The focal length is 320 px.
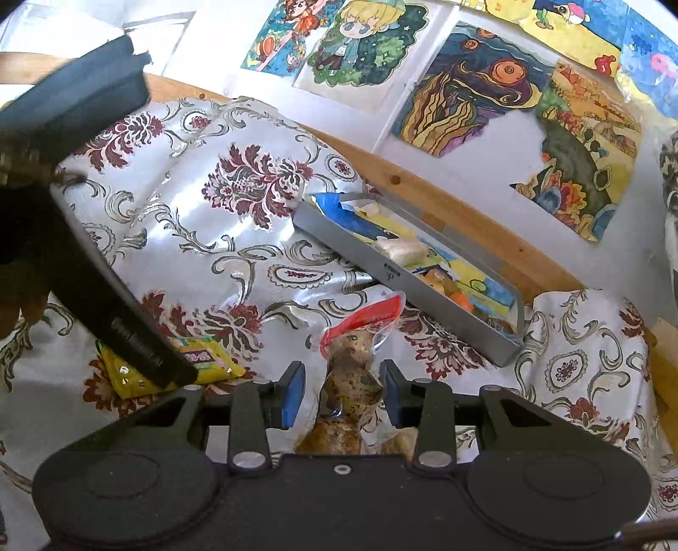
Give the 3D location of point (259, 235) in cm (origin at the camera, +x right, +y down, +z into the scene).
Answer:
(-11.4, -7.7, 41.4)

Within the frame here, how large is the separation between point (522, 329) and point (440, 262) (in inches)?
7.43

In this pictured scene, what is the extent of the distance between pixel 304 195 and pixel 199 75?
86.1cm

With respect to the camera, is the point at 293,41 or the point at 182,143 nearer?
the point at 182,143

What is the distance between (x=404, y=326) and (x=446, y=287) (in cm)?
12.3

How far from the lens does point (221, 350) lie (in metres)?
0.247

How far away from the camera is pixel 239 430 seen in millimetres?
66

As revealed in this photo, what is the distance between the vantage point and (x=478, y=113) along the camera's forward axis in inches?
22.16

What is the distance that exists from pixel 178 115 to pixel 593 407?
70.4 cm

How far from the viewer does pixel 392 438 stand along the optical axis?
0.740ft

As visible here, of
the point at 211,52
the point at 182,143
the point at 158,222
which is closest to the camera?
the point at 158,222

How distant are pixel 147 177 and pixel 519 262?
2.102 feet

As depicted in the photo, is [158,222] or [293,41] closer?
[158,222]

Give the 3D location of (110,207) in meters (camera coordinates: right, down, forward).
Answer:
(-0.282, -0.103, 0.298)

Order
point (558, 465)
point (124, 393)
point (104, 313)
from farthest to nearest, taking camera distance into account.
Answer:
point (124, 393) > point (104, 313) > point (558, 465)

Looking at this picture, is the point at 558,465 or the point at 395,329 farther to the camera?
the point at 395,329

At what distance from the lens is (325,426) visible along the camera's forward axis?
0.116 meters

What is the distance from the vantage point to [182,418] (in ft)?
0.224

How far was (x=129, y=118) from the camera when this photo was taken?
0.347m

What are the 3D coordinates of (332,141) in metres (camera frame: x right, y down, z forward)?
(-0.024, -0.329, 0.638)

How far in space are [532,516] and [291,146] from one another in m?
0.564

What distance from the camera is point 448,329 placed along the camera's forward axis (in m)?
0.361

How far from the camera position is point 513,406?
0.076m
